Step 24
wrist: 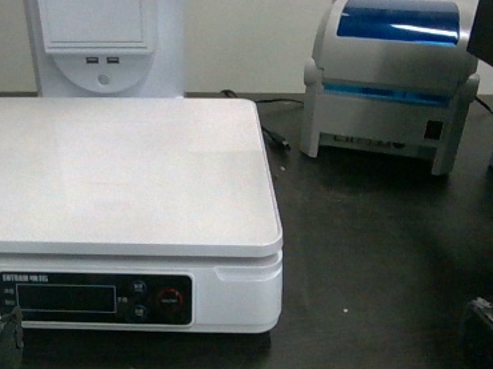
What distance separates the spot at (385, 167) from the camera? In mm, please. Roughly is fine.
671
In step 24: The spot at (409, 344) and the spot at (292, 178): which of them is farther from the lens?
spot at (292, 178)
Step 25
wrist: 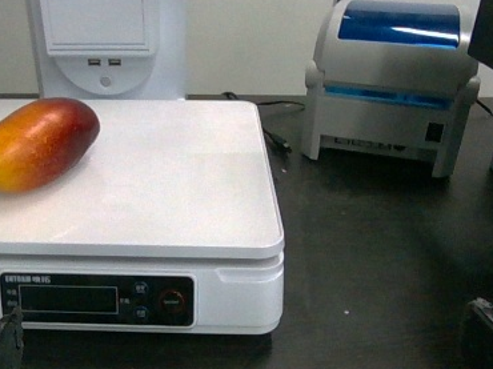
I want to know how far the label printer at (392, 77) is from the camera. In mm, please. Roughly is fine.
613
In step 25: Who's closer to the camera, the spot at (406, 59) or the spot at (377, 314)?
spot at (377, 314)
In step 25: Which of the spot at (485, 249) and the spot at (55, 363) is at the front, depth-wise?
spot at (55, 363)
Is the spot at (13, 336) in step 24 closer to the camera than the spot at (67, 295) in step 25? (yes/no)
Yes
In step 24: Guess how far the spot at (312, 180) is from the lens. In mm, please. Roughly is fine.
630
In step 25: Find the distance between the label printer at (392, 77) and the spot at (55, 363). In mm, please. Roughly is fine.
455
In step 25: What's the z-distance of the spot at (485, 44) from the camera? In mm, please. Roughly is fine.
541
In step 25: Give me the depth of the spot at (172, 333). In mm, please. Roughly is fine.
396
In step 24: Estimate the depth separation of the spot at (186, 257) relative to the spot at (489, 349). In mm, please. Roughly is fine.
259
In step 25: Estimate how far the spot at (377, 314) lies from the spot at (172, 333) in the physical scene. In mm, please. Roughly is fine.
164
